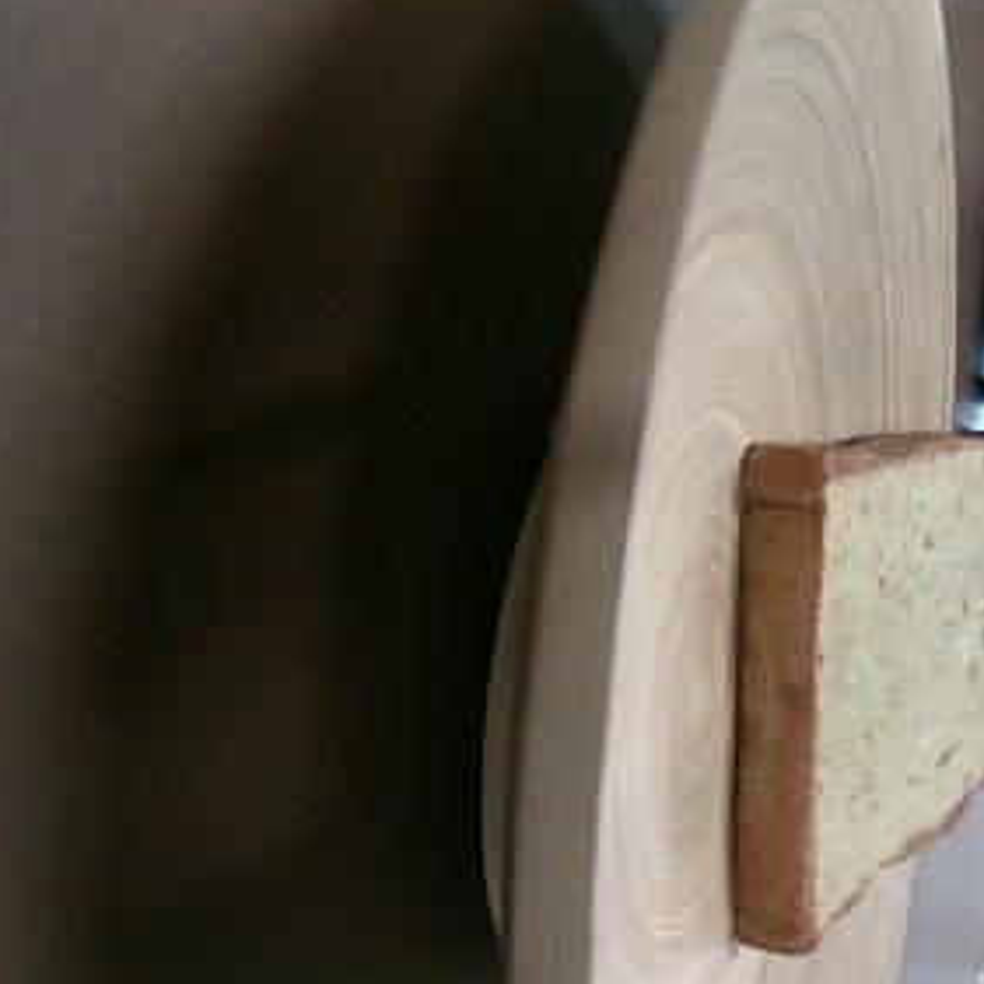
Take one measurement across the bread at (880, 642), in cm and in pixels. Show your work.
Physical size ≈ 9.5 cm
Edge pixels: (874, 873), (886, 438)
Size in pixels = √((886 − 874)² + (873 − 438)²) = 435 px
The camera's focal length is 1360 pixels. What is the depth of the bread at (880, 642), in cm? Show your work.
Distance = focal length × physical size ÷ size in pixels = 1360 × 9.5 ÷ 435 = 29.7 cm
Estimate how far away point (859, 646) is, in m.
0.277
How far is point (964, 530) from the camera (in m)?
0.318
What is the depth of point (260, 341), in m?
0.158
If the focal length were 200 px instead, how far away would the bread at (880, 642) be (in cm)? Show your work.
Distance = focal length × physical size ÷ size in pixels = 200 × 9.5 ÷ 435 = 4.4 cm
